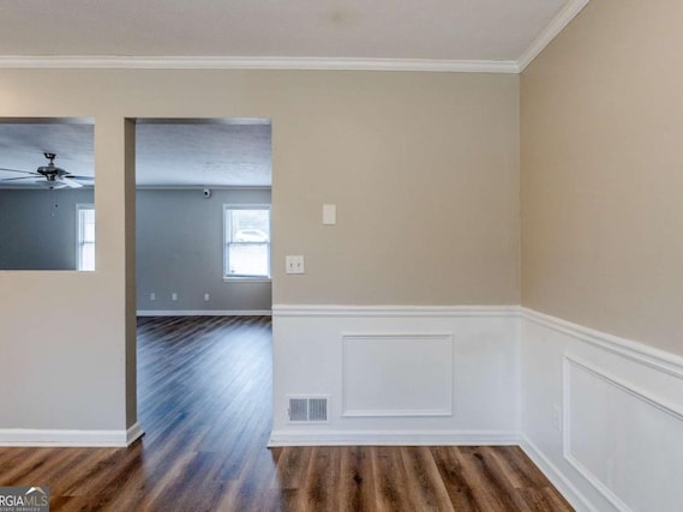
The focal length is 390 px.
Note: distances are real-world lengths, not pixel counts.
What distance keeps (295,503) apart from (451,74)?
99.9 inches

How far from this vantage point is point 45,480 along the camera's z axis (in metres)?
2.13

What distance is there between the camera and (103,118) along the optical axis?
2.48 m

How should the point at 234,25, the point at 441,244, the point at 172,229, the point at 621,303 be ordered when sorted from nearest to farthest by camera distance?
the point at 621,303
the point at 234,25
the point at 441,244
the point at 172,229

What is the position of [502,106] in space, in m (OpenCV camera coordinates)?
(1.01, -0.94, 2.42)

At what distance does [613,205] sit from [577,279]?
41 cm

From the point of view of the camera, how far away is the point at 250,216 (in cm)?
757

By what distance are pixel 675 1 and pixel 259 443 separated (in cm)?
286

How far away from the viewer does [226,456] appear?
2331 millimetres

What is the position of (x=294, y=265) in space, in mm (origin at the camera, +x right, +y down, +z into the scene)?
(-289, 60, 2457)

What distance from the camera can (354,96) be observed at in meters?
2.43

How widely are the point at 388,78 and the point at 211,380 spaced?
306cm

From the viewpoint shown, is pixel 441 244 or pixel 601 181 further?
pixel 441 244

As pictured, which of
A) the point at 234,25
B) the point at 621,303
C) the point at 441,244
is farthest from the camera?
the point at 441,244

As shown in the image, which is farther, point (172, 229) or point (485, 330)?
point (172, 229)

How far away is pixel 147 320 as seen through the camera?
720cm

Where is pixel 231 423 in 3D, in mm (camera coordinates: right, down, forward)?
(-769, 1175, 2778)

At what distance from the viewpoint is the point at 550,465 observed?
2.03 meters

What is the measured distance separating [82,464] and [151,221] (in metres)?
6.02

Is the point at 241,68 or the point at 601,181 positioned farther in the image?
the point at 241,68

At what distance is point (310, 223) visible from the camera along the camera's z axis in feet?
8.04

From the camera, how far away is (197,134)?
13.6 feet

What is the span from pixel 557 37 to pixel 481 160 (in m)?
0.72
